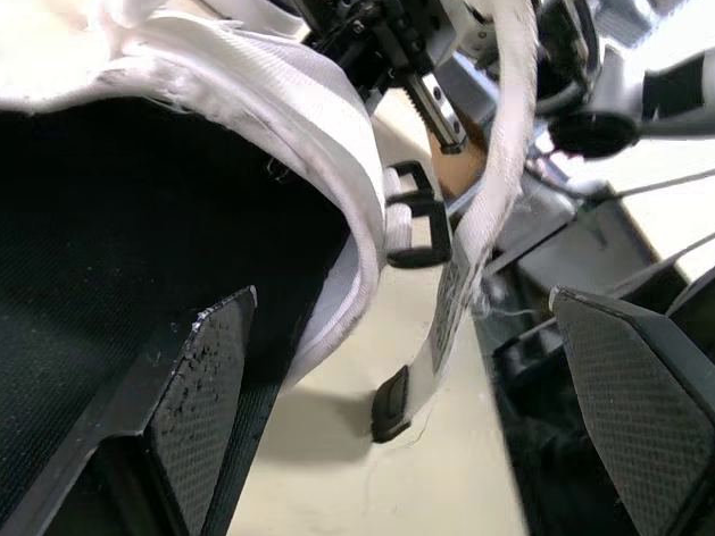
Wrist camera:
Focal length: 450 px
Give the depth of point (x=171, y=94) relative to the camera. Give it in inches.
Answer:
Around 3.5 inches
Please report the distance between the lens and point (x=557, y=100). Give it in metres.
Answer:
Around 0.321 metres
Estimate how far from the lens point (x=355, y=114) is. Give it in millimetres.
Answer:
Around 117 millimetres
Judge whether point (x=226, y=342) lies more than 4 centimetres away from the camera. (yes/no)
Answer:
Yes
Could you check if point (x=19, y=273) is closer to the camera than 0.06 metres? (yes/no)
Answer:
No
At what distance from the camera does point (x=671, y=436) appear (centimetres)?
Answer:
Around 6.3 centimetres
